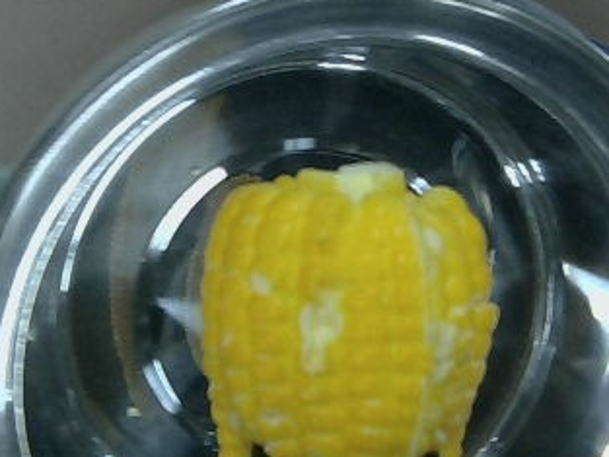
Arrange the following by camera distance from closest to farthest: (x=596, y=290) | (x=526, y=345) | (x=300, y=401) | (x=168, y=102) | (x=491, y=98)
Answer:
(x=300, y=401)
(x=168, y=102)
(x=491, y=98)
(x=596, y=290)
(x=526, y=345)

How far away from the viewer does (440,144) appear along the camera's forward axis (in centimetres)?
34.1

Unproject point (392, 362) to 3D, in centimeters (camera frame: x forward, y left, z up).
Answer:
(13.7, -1.3, -2.0)

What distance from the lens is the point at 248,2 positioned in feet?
0.813

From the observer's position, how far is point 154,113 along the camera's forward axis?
25.9 cm

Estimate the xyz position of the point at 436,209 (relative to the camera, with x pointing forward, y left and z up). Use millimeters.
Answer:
(147, -21, 3)

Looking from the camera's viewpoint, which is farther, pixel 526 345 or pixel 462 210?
pixel 526 345

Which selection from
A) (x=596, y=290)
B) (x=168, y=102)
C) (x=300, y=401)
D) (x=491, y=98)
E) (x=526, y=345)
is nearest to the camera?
(x=300, y=401)

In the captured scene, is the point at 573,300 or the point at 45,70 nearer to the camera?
the point at 573,300

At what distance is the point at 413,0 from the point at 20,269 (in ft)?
0.447

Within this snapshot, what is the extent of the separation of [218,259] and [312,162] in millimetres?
195

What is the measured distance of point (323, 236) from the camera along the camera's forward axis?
0.460ft

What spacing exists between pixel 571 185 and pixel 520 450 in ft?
0.339

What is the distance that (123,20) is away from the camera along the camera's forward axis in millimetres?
367

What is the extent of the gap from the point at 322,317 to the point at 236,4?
13.5cm

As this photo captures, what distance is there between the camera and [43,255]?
25.7 centimetres

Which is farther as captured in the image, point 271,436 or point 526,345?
point 526,345

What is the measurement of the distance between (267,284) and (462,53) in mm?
159

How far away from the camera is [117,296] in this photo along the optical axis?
33.5 cm

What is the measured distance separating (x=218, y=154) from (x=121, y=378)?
0.091m

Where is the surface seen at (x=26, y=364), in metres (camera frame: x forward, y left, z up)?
(0.270, 0.083, -0.041)

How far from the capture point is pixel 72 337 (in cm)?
32.2

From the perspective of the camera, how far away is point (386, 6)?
26.1 centimetres
